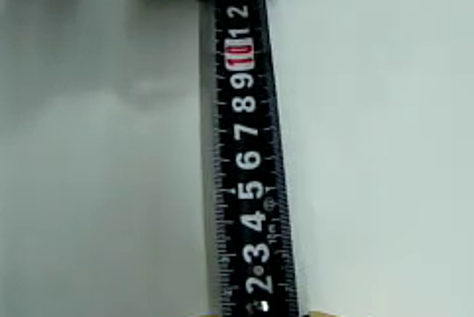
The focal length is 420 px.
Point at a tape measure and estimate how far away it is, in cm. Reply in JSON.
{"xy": [258, 304], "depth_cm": 11.4}
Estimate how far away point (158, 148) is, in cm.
15.3
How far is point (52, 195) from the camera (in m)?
0.148
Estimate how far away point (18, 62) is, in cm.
17.0
